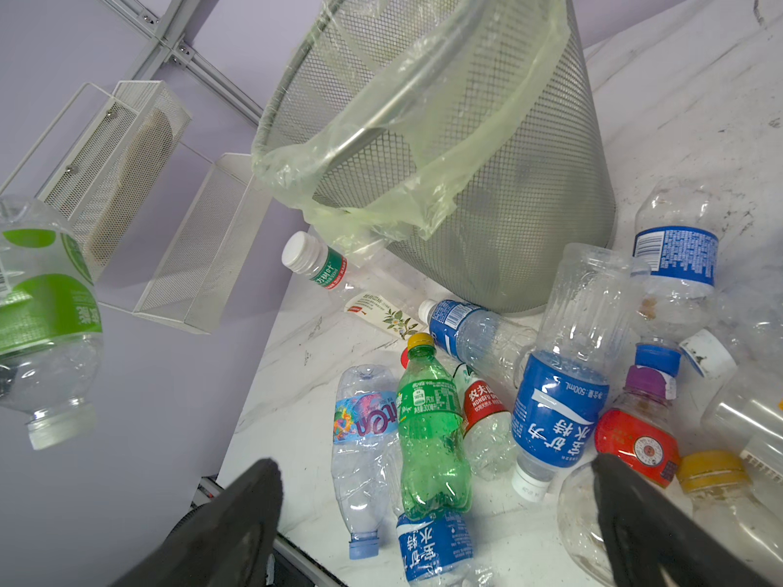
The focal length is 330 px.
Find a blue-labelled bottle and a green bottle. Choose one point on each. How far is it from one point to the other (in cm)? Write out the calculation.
Blue-labelled bottle: at (596, 296), depth ≈ 25.4 cm
Green bottle: at (436, 469), depth ≈ 27.7 cm
Offset across the image ≈ 18.4 cm
Depth offset = 27.7 − 25.4 = 2.3 cm
Straight-line distance = √(offset across the image² + depth offset²) = √(18.4² + 2.3²) = 18.5 cm
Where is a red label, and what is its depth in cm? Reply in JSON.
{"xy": [645, 447], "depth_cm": 23.0}
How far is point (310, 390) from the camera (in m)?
0.572
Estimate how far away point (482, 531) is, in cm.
32.1
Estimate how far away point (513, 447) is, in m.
0.311
